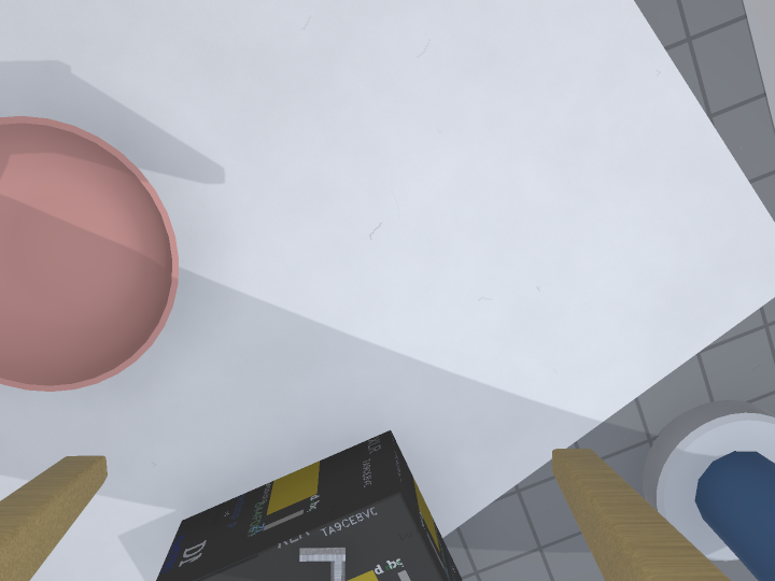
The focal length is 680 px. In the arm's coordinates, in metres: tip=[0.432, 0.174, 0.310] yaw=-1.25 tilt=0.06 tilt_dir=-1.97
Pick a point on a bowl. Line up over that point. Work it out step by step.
Bowl: at (78, 257)
Spot straight below the gripper: (341, 249)
Error right in the image ≈ -0.131 m
Error up in the image ≈ -0.002 m
Image right, in the arm's axes = (cos(yaw), sin(yaw)) = (cos(-1.25), sin(-1.25)) = (0.315, -0.949)
Image up, in the arm's axes = (-sin(yaw), cos(yaw)) = (0.949, 0.315)
Move = error right × image right + error up × image up = -0.131 × (0.315, -0.949) + (-0.002) × (0.949, 0.315) = (-0.043, 0.124) m
New position = tip + move = (0.432, 0.174) + (-0.043, 0.124) = (0.389, 0.298) m
Distance to move = √((-0.043)² + 0.124²) = 0.131 m
Lined up before moving (within 0.02 m)? 0.131 ≥ 0.02, so no
